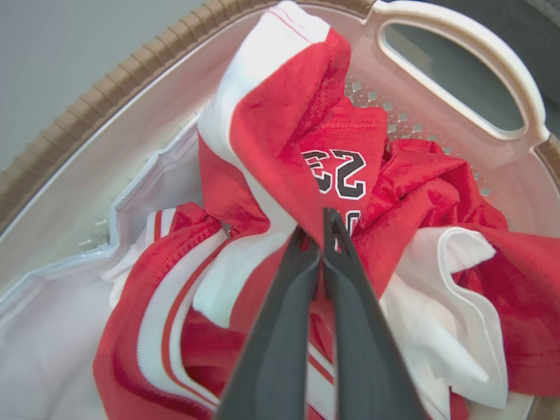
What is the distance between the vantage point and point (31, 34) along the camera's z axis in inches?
10.43

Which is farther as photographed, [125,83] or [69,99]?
[69,99]

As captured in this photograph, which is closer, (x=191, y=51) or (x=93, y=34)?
(x=191, y=51)

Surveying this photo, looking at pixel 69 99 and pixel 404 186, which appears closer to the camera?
pixel 404 186

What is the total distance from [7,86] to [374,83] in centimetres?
30.1

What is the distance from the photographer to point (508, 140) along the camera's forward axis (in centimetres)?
14.2

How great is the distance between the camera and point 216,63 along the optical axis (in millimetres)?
156

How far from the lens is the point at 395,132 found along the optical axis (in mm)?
177

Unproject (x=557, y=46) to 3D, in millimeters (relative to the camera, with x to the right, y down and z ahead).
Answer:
(219, -130, 191)

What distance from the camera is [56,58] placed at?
0.263m

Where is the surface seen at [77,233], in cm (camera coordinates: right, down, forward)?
(-9.8, 1.1, 14.8)

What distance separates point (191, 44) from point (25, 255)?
121 millimetres

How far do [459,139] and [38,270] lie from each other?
22.5 cm

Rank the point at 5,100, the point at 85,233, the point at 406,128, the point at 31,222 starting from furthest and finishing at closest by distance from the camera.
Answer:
the point at 5,100 → the point at 406,128 → the point at 85,233 → the point at 31,222

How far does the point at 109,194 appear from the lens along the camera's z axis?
0.504 ft

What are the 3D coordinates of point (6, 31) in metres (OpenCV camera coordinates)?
(-0.247, -0.161, 0.262)

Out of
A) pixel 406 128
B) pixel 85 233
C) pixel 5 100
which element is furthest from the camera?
pixel 5 100

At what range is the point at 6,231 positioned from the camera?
123 millimetres

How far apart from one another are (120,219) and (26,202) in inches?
1.52

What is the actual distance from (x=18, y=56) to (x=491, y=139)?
0.378 meters

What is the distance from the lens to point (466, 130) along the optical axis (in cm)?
15.2

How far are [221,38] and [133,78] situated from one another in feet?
0.157

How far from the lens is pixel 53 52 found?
26.4 cm
